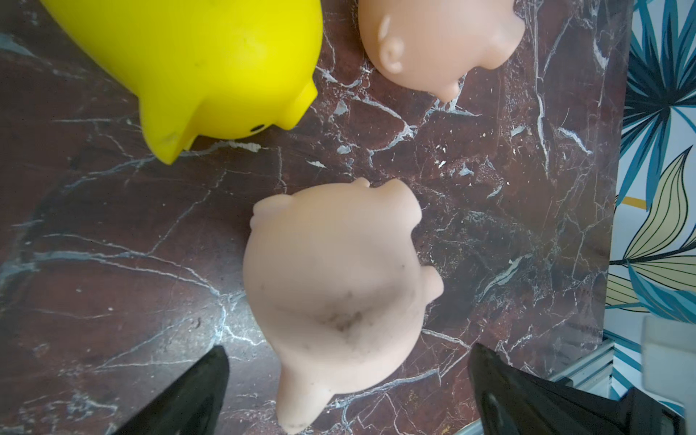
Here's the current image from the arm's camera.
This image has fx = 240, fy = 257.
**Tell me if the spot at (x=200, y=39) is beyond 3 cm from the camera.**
Yes

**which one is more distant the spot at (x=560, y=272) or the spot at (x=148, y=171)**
The spot at (x=560, y=272)

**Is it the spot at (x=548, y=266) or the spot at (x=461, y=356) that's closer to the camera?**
The spot at (x=461, y=356)

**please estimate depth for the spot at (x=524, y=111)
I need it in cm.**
About 32.8 cm

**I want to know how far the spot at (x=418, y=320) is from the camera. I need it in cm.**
About 10.3 cm

